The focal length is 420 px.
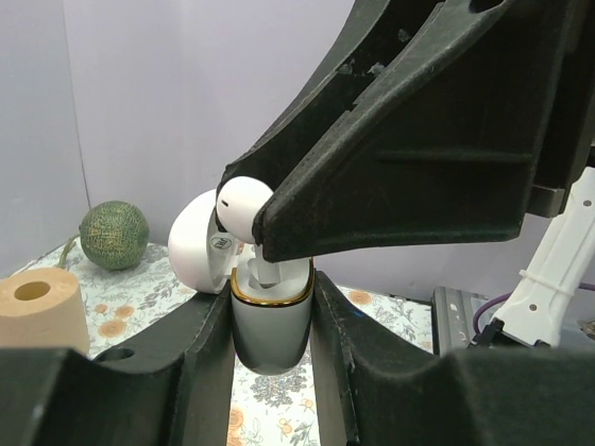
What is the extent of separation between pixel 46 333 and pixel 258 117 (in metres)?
0.463

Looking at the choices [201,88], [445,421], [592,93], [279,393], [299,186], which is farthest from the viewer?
[201,88]

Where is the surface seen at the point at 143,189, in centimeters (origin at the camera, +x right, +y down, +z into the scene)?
(-31.8, -6.9, 84.7)

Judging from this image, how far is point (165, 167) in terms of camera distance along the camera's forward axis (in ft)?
2.663

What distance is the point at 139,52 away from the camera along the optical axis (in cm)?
72.6

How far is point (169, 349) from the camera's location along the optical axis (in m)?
0.076

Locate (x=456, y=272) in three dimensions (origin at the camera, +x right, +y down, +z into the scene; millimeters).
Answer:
(291, 91, 776)

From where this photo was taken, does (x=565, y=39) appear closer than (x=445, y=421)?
No

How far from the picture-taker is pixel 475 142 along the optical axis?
0.117 m

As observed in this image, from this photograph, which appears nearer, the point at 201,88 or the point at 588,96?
the point at 588,96

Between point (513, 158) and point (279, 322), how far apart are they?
0.254ft

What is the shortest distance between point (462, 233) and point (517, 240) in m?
0.686

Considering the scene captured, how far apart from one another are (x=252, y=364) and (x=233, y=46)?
66.4 cm

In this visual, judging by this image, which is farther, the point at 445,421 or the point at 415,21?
the point at 415,21

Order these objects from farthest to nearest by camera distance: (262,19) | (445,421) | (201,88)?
1. (201,88)
2. (262,19)
3. (445,421)

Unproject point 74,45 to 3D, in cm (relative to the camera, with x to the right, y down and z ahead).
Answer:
(-41.3, -33.0, 75.0)

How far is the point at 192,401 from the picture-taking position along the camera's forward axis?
0.231 ft

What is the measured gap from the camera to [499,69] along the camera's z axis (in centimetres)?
11.4

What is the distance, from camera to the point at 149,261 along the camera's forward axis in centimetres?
78.3

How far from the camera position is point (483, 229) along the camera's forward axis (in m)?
0.122

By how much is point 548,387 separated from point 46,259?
35.31 inches

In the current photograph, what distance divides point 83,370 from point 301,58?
688 millimetres

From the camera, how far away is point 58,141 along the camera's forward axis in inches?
30.94
